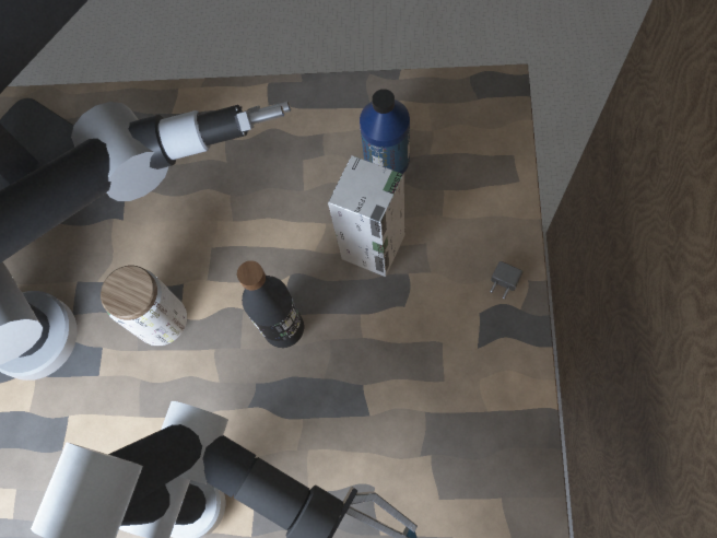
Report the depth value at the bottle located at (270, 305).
86.1 centimetres
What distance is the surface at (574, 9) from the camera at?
204.1 centimetres
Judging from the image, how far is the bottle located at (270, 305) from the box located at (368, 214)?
16.1 centimetres
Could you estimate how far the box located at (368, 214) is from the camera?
85.9 centimetres
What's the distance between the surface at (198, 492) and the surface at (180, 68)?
149.5 centimetres
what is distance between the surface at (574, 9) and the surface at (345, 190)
147.2 centimetres
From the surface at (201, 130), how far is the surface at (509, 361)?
52.9 centimetres
